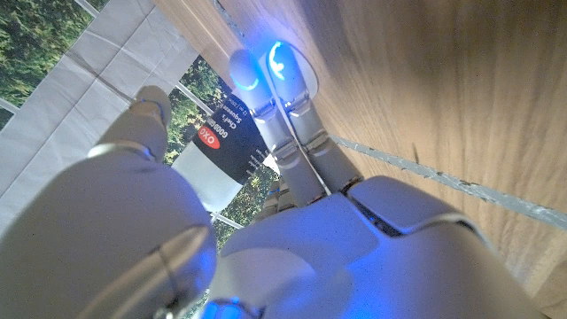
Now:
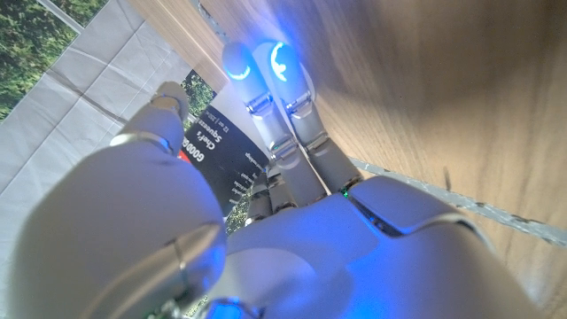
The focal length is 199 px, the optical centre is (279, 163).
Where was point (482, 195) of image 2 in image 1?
[440, 165]
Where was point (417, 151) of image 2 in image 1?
[393, 130]
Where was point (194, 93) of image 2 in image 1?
[200, 78]
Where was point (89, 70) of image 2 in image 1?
[103, 52]
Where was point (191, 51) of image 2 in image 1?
[200, 38]
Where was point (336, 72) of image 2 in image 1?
[329, 63]
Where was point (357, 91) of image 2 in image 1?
[346, 80]
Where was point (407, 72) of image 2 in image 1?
[380, 65]
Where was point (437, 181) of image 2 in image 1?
[409, 156]
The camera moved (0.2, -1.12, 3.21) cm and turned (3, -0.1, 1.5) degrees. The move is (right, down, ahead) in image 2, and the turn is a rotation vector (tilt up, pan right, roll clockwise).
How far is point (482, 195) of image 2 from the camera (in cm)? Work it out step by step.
In image 1: (440, 165)
Lens distortion: small
Corrected for the turn = (440, 165) rotated by (-3, 0.1, -1.5) degrees = (441, 171)
Parallax in x = 441 - 482 = -41 px
Pixels from centre = 441 - 279 = 162 px
Depth = (focal length * move right - pixels from centre * move ahead) / parallax = (199 * 0.2 - 162 * 3.21) / (-41) = (39.8 - 520.02) / (-41) = -480.22 / (-41) = 11.7 cm
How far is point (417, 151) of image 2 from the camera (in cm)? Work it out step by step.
In image 1: (393, 130)
Lens distortion: small
Corrected for the turn = (393, 130) rotated by (-3, 0.1, -1.5) degrees = (392, 138)
Parallax in x = 392 - 417 = -25 px
Pixels from centre = 392 - 279 = 113 px
Depth = (focal length * move right - pixels from centre * move ahead) / parallax = (199 * 0.2 - 113 * 3.21) / (-25) = (39.8 - 362.73) / (-25) = -322.93 / (-25) = 12.9 cm
